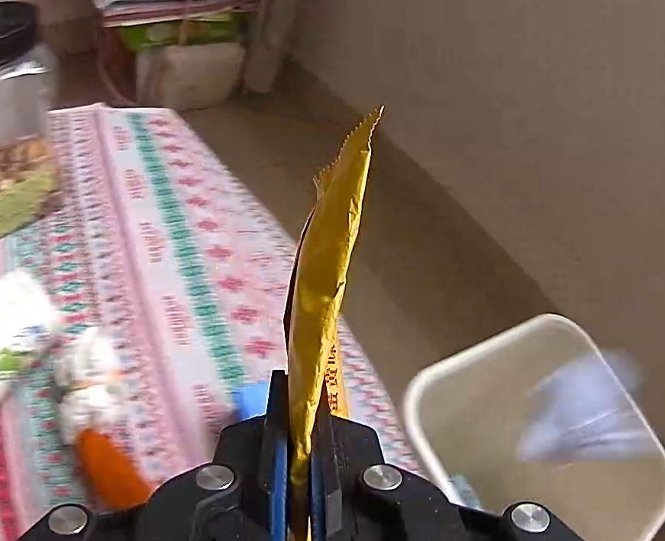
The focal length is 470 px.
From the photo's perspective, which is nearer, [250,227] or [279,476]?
[279,476]

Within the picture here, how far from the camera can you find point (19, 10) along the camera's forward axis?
0.240 metres

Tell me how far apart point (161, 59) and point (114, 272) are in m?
0.657

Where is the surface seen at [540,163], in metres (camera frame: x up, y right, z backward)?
(0.160, 0.315, -0.647)

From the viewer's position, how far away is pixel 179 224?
14.20 inches

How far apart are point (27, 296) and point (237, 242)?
0.174 meters

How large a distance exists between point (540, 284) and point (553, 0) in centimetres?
43.5

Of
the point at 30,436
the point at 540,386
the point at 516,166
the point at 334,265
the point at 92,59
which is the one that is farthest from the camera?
the point at 92,59

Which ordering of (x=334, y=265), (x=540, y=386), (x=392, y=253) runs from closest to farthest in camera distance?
(x=334, y=265), (x=540, y=386), (x=392, y=253)

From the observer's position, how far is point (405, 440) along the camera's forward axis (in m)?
0.294

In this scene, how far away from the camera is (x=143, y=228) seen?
0.348 meters

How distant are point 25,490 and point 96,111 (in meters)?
0.380

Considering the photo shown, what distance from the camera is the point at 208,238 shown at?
0.360 m

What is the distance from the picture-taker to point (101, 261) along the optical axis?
1.047 ft

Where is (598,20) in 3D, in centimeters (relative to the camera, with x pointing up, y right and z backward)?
(33.4, 36.6, -49.5)

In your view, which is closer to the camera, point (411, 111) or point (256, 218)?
point (256, 218)

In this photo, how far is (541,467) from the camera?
45.2 cm

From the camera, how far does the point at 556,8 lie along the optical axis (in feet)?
1.763

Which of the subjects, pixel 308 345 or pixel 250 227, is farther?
pixel 250 227

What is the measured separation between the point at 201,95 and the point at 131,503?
0.877 metres

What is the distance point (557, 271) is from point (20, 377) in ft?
2.285

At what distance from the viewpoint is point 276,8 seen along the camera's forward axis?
843 millimetres

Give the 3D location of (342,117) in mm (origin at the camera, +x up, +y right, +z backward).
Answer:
(322, 24, -956)
